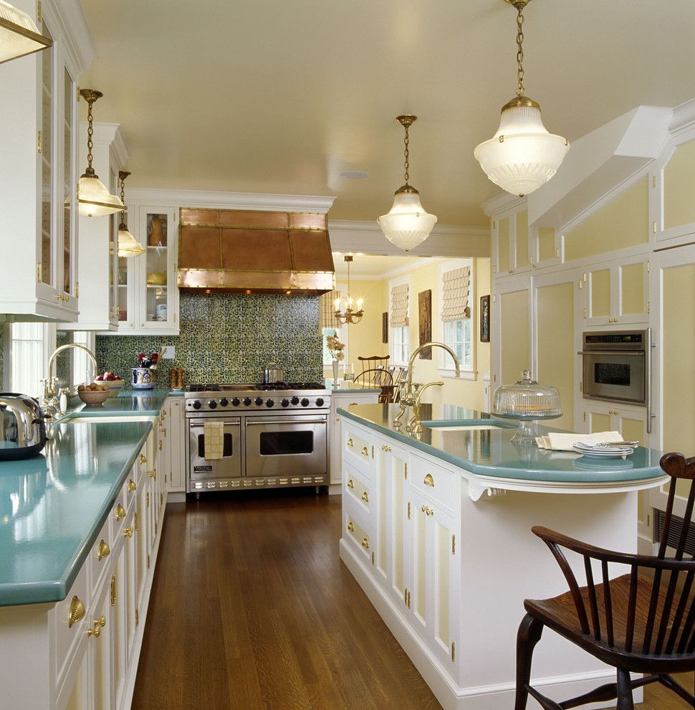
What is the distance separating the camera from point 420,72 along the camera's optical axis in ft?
11.2

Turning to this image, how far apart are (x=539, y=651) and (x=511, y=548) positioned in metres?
0.39

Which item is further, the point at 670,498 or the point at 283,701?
the point at 283,701

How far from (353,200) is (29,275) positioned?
4.26m

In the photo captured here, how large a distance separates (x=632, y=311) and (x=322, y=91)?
2415mm

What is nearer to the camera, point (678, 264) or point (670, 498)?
point (670, 498)

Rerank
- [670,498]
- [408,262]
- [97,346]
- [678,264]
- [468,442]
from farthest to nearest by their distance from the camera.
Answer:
[408,262], [97,346], [678,264], [468,442], [670,498]

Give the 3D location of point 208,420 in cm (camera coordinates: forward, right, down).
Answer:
(570, -119, 56)

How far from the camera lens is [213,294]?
6.32 metres

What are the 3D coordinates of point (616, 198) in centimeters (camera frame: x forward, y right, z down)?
(452, 182, -106)

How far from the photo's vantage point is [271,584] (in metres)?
3.71

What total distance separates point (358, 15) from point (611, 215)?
253cm

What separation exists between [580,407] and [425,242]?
3050 mm

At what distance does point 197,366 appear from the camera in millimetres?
6285

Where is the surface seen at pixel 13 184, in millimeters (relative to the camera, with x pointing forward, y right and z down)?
(2285, -1144, -583)

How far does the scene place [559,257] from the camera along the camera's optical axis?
207 inches

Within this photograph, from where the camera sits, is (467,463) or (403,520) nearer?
(467,463)

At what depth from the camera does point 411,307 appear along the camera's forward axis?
11141 millimetres

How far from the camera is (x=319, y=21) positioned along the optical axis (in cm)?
290

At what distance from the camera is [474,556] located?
234 centimetres

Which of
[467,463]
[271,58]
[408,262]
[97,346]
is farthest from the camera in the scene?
[408,262]

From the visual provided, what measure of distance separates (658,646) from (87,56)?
10.4ft

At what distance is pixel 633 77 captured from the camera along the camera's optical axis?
11.5ft
